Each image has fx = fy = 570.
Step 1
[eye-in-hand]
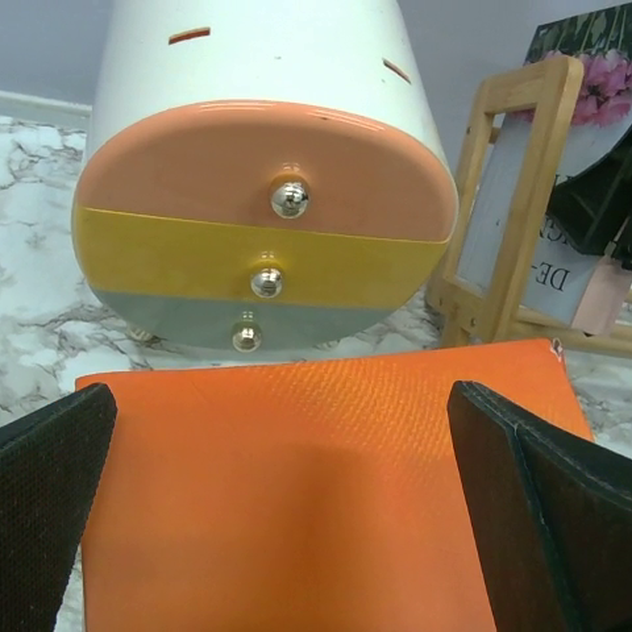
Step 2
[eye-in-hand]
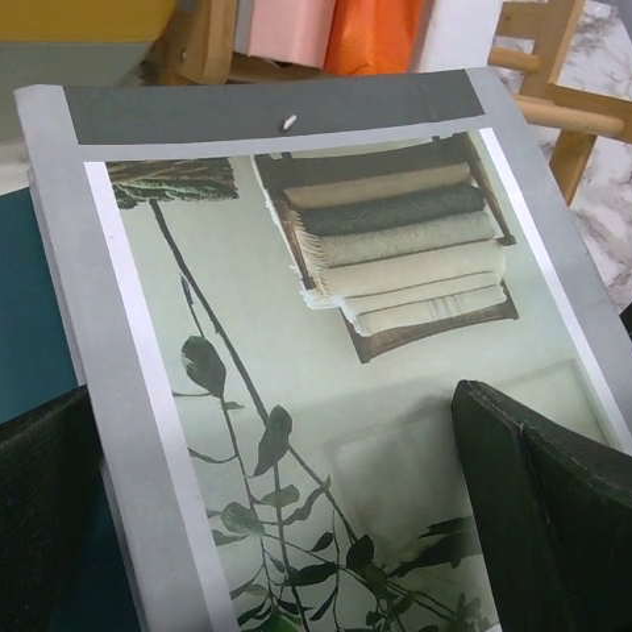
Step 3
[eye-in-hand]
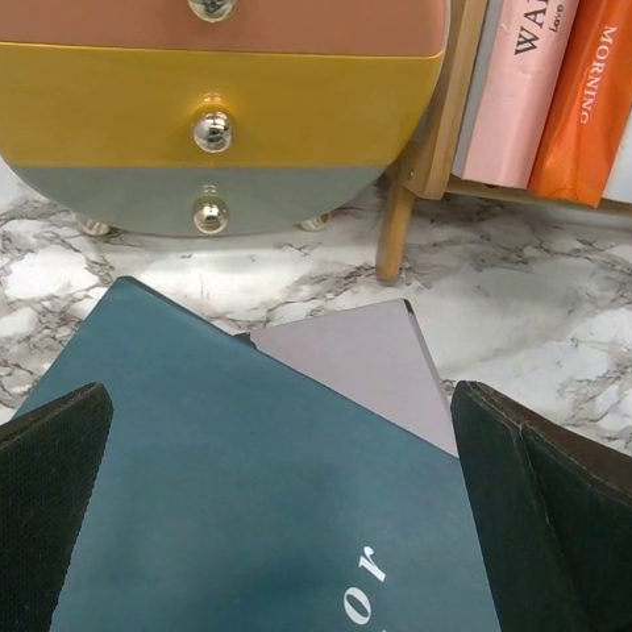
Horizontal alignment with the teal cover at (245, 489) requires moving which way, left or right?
left
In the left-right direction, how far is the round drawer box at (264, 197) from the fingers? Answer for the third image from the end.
14 mm to the left
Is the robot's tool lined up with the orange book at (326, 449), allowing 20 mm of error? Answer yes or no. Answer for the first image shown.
no
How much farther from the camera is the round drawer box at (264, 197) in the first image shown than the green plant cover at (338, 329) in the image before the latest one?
154 mm
